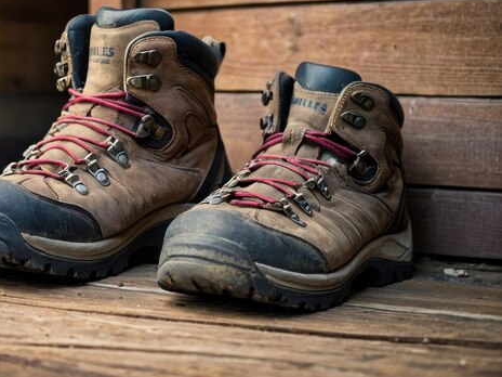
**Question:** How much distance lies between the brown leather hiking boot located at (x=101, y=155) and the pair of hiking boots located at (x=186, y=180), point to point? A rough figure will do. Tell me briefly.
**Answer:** About 9 cm, straight-line.

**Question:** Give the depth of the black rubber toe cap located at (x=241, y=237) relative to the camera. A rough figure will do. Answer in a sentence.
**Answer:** It's roughly 97 cm from the lens.

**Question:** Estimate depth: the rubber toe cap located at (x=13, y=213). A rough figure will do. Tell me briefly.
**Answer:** Roughly 103 cm.

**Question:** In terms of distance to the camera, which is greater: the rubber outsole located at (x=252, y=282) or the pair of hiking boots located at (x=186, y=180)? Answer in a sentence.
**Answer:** The pair of hiking boots is further.

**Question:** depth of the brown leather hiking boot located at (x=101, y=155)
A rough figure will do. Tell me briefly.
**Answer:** Close to 110 cm.

